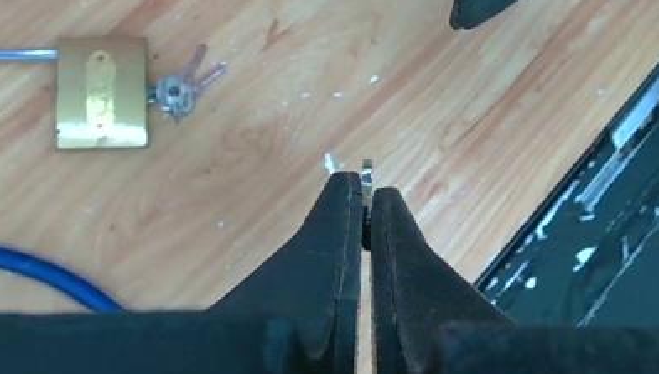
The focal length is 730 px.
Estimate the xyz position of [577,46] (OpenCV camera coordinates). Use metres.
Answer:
(0.176, -0.100, 0.498)

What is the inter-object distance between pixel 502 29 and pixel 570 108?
0.073 meters

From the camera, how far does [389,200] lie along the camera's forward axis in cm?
13.1

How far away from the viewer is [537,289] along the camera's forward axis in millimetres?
473

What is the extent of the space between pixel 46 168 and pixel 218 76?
113 mm

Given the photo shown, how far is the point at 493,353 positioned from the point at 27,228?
42.7 cm

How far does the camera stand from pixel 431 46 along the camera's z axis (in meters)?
0.478

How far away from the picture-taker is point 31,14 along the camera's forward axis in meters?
0.435

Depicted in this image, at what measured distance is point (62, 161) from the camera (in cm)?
43.0

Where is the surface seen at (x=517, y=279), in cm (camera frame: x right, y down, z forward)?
(12.2, 5.9, 47.2)

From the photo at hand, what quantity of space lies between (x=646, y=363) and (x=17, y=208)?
433 mm

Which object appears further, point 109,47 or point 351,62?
point 351,62

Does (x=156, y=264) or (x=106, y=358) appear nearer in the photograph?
(x=106, y=358)

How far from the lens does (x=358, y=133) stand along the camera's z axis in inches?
18.23

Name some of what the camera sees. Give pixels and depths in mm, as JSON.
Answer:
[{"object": "brass padlock", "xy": [103, 94], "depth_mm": 420}]

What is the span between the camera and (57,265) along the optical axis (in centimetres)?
41.9

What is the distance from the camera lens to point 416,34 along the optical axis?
0.477 m

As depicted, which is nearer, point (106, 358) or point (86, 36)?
point (106, 358)
